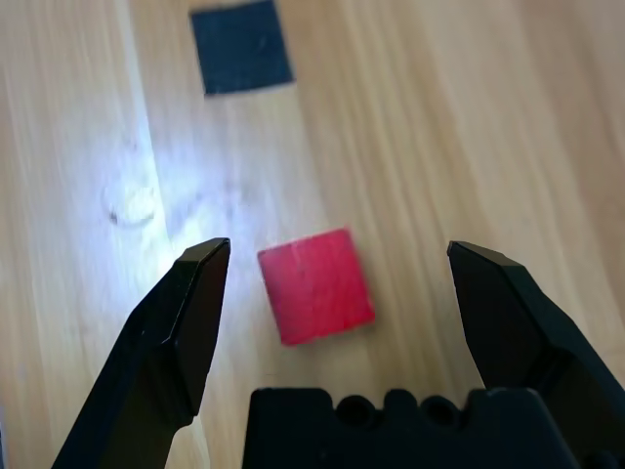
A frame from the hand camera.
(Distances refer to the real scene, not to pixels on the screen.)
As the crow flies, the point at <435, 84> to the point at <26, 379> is 25.2 cm.
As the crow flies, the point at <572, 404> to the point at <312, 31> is 21.0 cm.
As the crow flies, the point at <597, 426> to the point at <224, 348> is 14.8 cm.
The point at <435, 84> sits 21.3 cm from the camera.
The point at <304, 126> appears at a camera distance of 20.6 cm.
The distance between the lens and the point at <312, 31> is 21.6 cm.
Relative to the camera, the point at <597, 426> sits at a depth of 6.9 cm.
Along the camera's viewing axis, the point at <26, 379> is 17.6 cm out.
